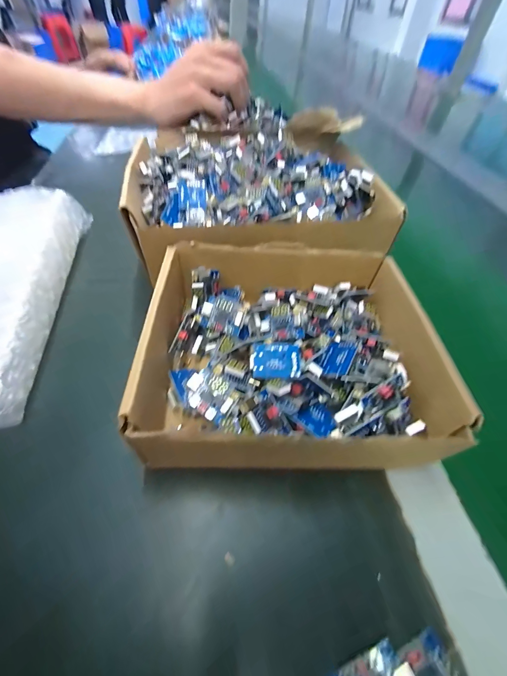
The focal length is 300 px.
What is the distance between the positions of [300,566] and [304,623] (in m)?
0.024

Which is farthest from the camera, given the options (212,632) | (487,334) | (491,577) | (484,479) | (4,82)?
(487,334)

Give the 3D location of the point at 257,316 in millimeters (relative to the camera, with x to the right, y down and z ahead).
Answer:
(3, -15, 213)

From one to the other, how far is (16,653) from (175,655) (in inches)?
3.36

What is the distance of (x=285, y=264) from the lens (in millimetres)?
220

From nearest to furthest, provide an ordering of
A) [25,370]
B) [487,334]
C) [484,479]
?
[25,370]
[484,479]
[487,334]

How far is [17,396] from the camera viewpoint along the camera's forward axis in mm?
172

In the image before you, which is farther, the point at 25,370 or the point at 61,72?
the point at 61,72

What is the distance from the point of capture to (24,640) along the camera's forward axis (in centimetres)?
15.7

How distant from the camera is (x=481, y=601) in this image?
0.261 meters

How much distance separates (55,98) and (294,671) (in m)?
0.533

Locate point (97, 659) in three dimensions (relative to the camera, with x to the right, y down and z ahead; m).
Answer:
(-0.080, 0.164, 0.151)

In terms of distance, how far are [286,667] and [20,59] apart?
561 millimetres

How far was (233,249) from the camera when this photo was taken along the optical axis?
21.1cm

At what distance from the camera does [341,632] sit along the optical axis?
127 millimetres

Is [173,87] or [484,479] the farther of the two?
[484,479]

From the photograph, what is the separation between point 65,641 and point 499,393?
0.712 meters

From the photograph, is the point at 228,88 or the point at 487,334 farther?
the point at 487,334

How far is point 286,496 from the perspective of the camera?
190 millimetres

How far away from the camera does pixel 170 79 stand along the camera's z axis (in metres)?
0.339

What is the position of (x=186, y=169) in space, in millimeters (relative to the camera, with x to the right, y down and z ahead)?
(-55, -139, 243)

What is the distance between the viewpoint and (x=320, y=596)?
0.471 feet

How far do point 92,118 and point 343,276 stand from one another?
1.247 ft
